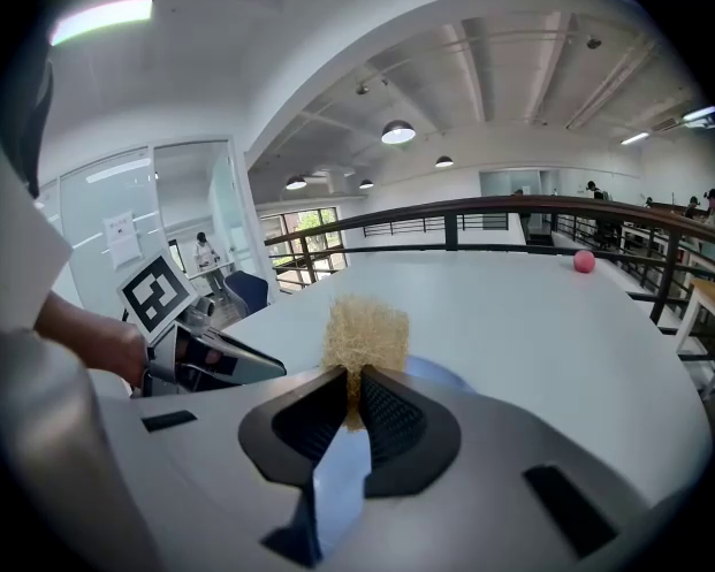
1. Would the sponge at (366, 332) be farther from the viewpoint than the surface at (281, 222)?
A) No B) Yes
A
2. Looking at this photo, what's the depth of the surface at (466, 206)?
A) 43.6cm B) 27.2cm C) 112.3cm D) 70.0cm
D
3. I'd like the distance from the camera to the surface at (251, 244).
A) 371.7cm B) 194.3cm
B
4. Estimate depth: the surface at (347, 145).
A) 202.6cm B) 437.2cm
B
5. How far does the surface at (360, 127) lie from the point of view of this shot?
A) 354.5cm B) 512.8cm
A
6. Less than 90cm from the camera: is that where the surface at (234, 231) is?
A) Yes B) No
B
